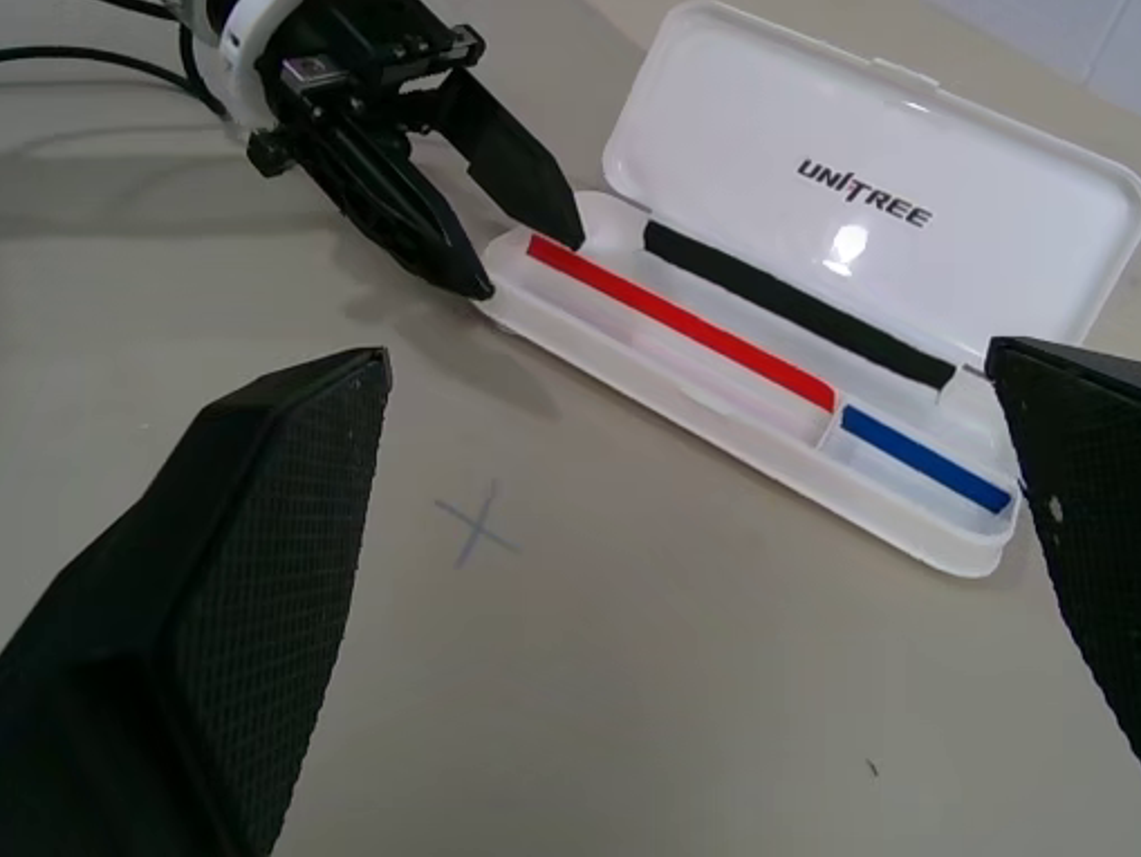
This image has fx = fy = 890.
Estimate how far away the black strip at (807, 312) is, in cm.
33.6
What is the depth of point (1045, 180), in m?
0.295
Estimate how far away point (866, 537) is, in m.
0.262
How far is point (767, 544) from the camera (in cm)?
25.6
